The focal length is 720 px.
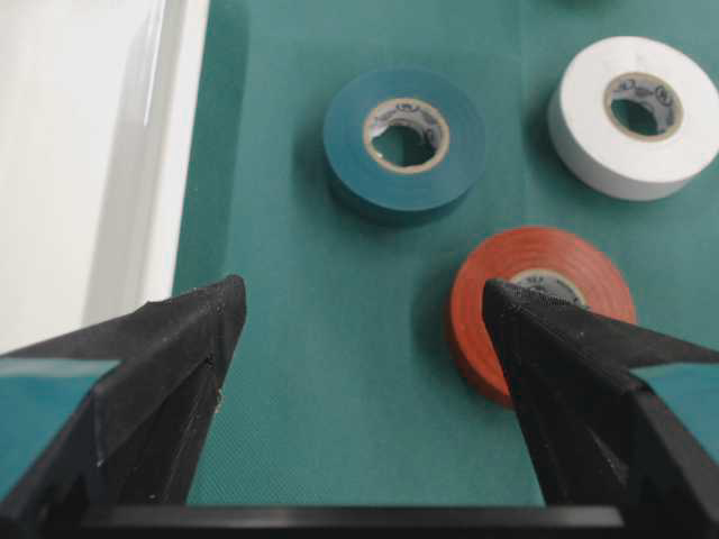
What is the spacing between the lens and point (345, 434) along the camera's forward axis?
272mm

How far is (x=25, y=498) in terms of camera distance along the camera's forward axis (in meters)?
0.09

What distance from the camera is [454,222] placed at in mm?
307

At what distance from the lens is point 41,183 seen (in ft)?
0.97

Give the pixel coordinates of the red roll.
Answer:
(494,271)

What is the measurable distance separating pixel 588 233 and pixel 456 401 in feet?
0.32

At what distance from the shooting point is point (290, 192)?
306mm

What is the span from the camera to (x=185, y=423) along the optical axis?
0.14m

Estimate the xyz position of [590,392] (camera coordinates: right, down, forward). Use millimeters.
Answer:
(36, 19, 104)

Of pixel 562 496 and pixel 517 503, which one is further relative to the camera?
pixel 517 503

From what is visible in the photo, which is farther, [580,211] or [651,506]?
[580,211]

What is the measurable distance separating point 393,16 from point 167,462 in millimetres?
272

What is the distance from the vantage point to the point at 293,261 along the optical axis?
0.29m

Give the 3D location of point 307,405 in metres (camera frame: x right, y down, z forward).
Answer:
(-0.015, 0.054, 0.274)

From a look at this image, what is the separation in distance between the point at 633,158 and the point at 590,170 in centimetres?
1.8

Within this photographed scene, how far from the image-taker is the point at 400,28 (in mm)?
342

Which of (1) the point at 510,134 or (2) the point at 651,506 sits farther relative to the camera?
(1) the point at 510,134
